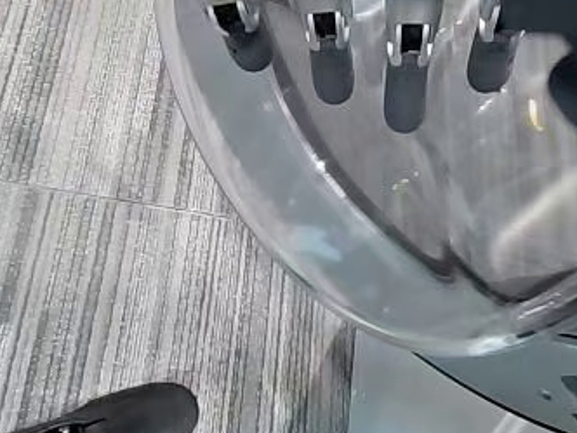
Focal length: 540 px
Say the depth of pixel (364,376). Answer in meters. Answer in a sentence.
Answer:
Looking through the camera, pixel (364,376) is about 0.603 m away.
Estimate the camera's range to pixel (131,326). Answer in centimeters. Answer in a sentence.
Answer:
Relative to the camera, pixel (131,326) sits at a depth of 56.3 cm.
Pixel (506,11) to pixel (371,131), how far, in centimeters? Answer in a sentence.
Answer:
Measured in 3D, the distance from pixel (506,11) to pixel (371,131) is 17.2 cm.
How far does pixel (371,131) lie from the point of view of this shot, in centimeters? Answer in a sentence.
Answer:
Seen from the camera, pixel (371,131) lies at a depth of 24.3 cm.
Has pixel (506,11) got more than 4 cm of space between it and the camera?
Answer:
yes
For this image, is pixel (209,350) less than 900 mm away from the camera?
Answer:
yes
